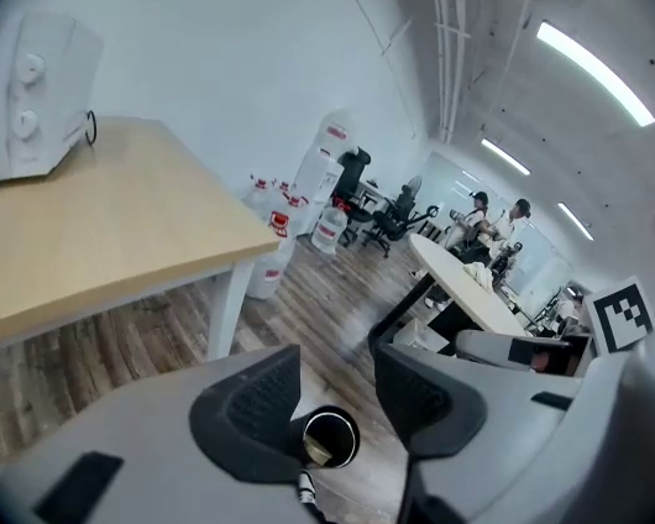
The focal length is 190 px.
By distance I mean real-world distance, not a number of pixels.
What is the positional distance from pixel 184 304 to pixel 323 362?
0.870 metres

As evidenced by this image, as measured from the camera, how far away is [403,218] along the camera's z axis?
14.427 feet

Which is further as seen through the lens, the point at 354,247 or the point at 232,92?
the point at 354,247

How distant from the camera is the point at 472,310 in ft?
2.054

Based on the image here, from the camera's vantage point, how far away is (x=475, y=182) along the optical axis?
3924 mm

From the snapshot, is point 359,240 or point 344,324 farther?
point 359,240

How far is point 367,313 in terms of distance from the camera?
1.624 metres

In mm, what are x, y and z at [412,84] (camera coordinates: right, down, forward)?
(1261, -2708, 2042)

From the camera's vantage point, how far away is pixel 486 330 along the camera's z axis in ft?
1.959

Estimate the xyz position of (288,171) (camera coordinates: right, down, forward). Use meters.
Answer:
(-0.387, -0.884, 1.719)

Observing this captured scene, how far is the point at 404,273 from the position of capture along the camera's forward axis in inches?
109.20

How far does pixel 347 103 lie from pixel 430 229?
403.7 cm

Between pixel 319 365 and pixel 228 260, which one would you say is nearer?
pixel 228 260

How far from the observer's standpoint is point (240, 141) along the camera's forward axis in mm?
1166

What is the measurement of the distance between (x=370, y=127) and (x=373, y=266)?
1878mm

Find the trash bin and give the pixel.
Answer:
(329,438)

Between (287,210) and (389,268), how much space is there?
1818 mm

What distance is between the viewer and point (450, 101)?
7.866 ft
